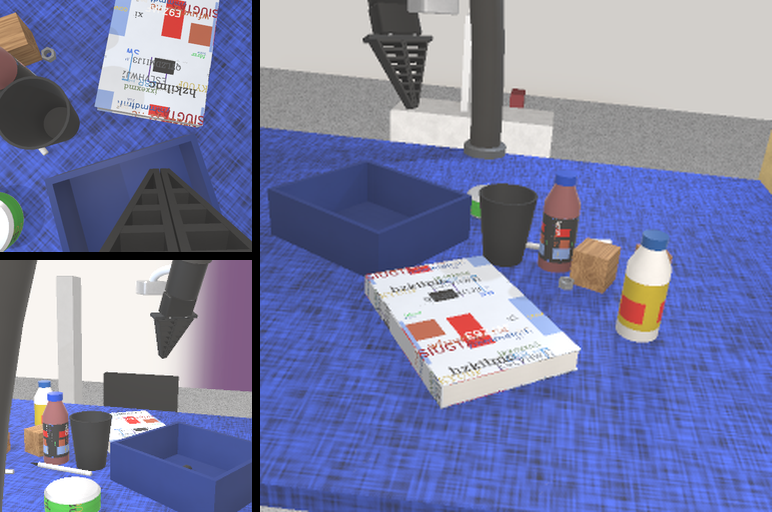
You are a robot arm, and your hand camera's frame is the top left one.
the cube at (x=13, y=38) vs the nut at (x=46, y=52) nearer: the cube
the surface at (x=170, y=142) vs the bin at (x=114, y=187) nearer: the surface at (x=170, y=142)
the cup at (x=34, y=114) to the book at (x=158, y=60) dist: 19.8 centimetres
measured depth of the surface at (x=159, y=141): 32.4 centimetres
